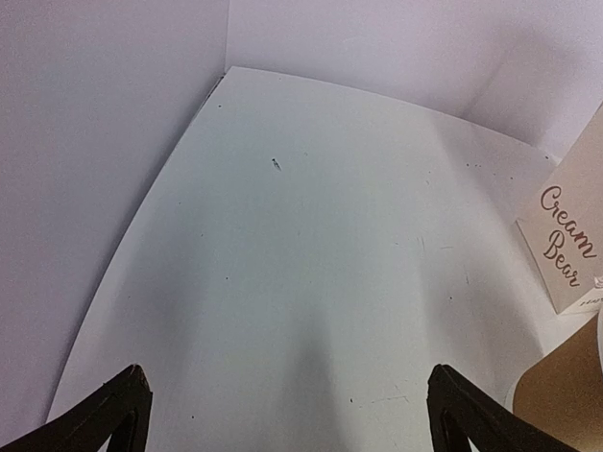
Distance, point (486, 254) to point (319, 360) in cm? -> About 17.3 centimeters.
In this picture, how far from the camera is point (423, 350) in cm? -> About 18.4 centimeters.
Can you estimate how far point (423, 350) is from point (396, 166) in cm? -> About 18.0 centimeters.
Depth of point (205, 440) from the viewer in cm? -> About 13.3 centimeters.
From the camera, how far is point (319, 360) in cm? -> About 17.2 centimeters.
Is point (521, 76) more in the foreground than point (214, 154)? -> Nope.
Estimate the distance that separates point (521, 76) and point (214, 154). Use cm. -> About 43.8 centimeters.
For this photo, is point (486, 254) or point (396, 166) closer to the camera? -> Point (486, 254).
